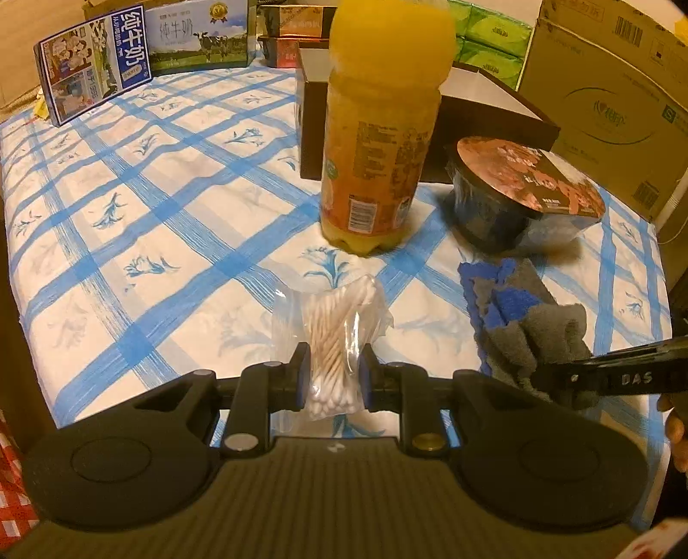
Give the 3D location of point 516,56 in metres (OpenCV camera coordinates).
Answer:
(0.365, -0.438, 0.461)

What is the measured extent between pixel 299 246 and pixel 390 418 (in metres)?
0.170

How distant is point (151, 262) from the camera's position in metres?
0.261

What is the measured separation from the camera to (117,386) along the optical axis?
0.185m

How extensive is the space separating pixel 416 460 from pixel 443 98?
0.338 m

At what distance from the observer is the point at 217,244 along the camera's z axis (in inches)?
11.14

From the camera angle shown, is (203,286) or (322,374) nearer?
(322,374)

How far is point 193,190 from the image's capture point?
329 millimetres

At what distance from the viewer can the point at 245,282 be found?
0.260 m

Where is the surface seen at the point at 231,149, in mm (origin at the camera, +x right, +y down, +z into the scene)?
(-138, -164, 389)

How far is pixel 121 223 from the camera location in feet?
0.941

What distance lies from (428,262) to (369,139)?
5.39 inches

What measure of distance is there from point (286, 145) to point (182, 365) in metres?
0.313

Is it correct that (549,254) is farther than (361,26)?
Yes

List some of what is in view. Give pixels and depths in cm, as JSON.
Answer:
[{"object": "dark open box", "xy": [473, 108], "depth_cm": 29.9}, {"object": "juice bottle", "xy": [383, 142], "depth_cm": 20.9}, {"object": "bed cover", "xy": [172, 224], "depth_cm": 29.3}]

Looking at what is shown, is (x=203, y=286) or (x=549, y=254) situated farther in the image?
(x=549, y=254)

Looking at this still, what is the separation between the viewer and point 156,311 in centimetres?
23.0

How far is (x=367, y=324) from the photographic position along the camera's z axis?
0.154 m
